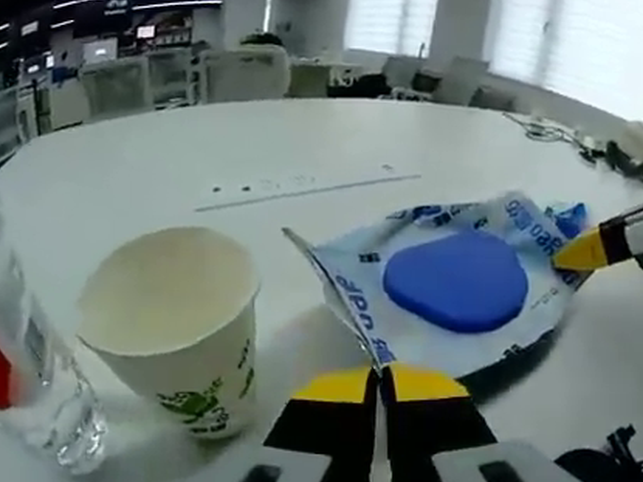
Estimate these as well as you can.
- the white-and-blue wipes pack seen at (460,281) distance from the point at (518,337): 2.0 inches
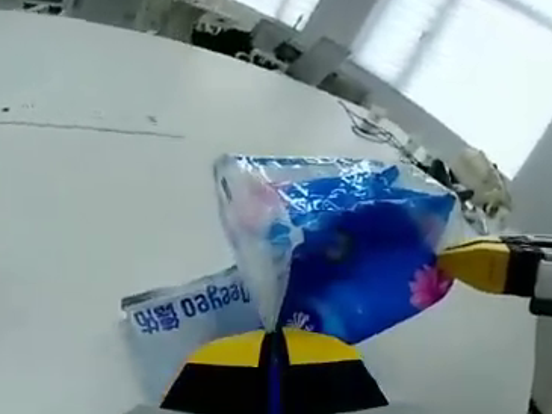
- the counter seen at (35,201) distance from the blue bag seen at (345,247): 9.1 inches
